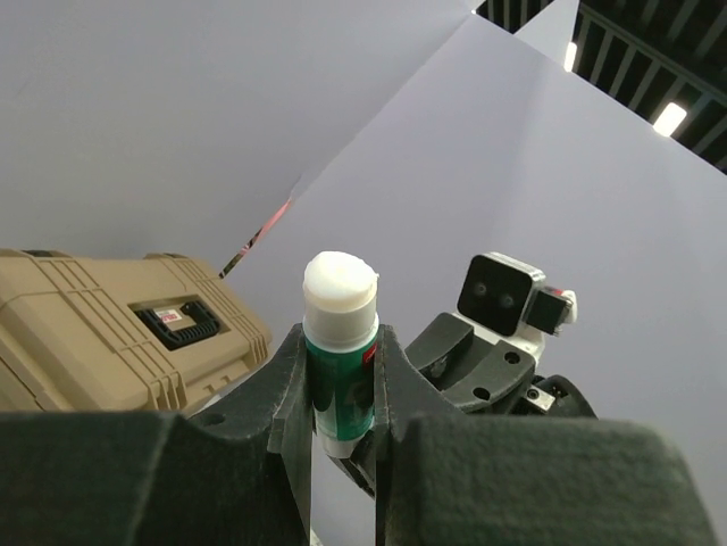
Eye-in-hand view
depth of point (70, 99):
52.8 cm.
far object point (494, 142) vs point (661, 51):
Point (661, 51).
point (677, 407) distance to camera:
69.6 cm.
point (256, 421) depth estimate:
7.2 cm.
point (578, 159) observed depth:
78.6 cm.
